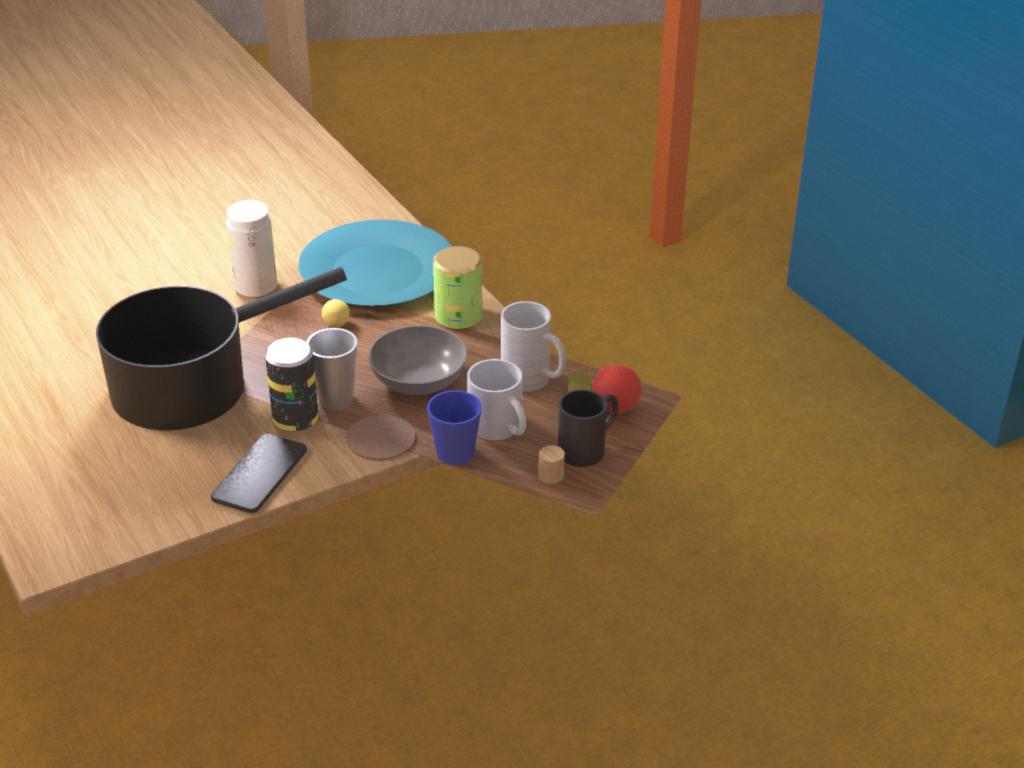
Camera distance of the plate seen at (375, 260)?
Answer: 257 centimetres.
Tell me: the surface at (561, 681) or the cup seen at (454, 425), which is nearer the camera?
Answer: The cup seen at (454, 425).
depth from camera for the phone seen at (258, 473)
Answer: 214 centimetres.
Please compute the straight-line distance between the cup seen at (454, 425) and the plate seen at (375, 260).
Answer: 55 centimetres.
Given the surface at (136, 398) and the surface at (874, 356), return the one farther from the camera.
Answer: The surface at (874, 356).
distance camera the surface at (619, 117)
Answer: 452 centimetres.
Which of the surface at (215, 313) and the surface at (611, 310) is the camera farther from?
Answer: The surface at (611, 310).
